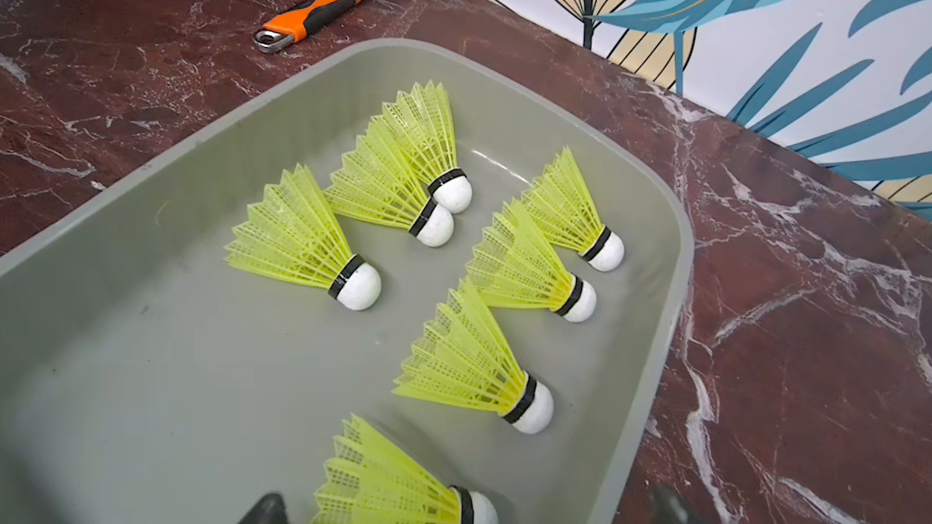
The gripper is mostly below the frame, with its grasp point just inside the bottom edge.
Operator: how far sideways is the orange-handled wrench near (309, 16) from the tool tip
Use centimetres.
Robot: 14.2 cm to the left.
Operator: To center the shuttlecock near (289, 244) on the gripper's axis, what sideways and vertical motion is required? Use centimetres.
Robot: 9.5 cm to the left; 3.4 cm down.
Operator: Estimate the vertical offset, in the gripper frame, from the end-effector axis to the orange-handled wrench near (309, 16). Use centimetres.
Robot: 5.2 cm up.
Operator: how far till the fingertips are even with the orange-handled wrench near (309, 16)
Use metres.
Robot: Approx. 0.405 m.
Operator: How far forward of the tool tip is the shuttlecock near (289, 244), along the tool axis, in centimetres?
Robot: Approx. 16.9 cm.
